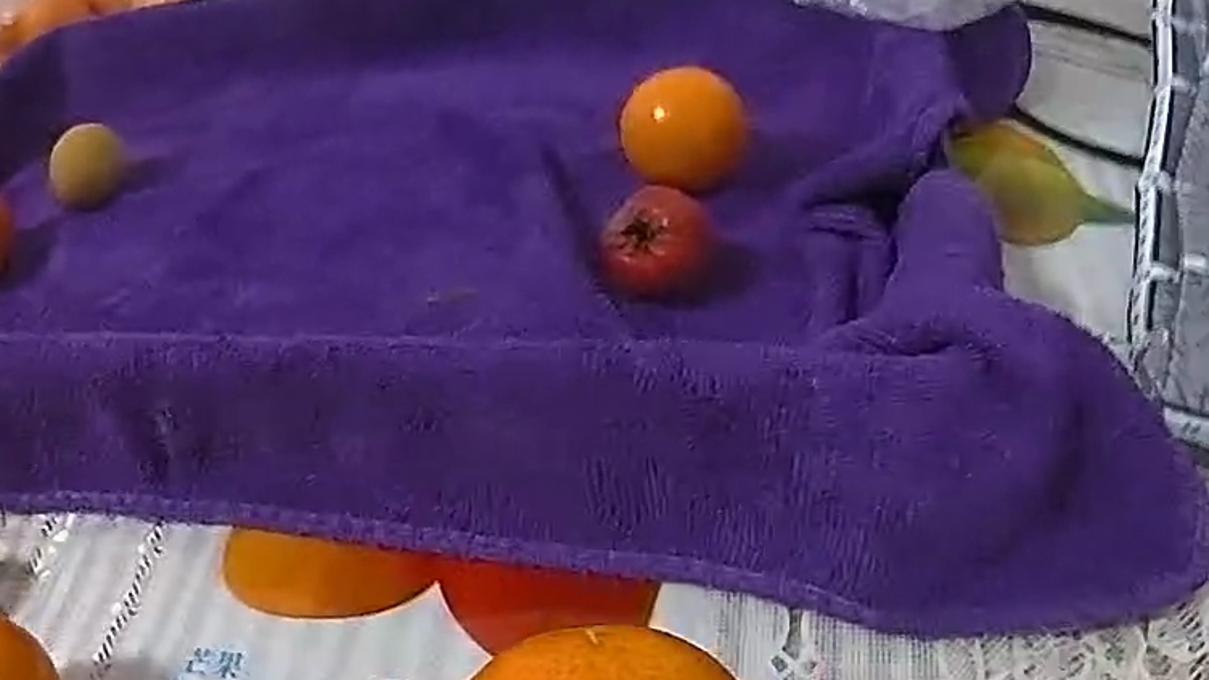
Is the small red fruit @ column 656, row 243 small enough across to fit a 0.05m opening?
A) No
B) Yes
B)

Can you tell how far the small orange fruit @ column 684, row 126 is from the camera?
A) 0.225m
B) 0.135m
A)

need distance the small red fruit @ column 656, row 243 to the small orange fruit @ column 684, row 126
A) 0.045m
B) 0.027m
A)

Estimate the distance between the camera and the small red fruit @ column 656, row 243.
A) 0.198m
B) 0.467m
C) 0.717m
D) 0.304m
A)

